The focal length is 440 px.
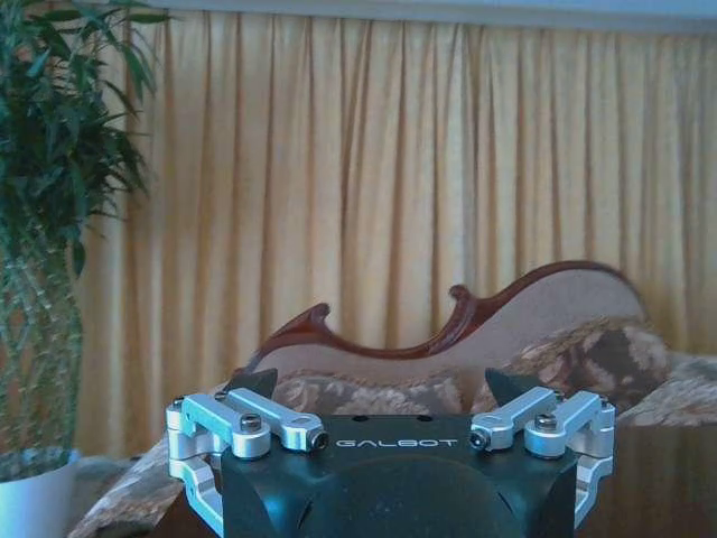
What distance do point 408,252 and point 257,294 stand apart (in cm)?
81.2

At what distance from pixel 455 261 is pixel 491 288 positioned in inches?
10.02

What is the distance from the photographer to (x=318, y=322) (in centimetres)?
176.1

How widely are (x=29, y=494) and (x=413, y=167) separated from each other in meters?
2.083

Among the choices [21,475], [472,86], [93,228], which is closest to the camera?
[21,475]

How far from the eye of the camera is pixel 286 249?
90.29 inches

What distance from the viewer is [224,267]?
7.413ft

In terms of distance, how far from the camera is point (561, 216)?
241.3 centimetres

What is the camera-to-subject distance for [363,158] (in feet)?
7.636

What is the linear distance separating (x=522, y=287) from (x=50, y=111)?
6.051 ft

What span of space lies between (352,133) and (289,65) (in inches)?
18.91

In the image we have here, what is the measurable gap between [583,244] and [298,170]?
5.234 ft

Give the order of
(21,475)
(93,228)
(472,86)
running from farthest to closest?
(472,86), (93,228), (21,475)

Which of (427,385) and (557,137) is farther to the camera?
(557,137)

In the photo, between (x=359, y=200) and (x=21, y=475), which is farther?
(x=359, y=200)

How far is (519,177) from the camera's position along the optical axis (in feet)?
7.844

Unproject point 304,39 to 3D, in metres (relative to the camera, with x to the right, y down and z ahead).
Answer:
(-0.294, -1.222, 2.289)

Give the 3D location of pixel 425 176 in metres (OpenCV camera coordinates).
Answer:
(0.339, -0.514, 2.321)

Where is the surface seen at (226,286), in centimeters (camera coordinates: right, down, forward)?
(-68.5, 6.1, 226.3)

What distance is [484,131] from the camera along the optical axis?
2.373 metres

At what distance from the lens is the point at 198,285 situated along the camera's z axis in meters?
2.251

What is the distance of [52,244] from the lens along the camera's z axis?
1567 mm
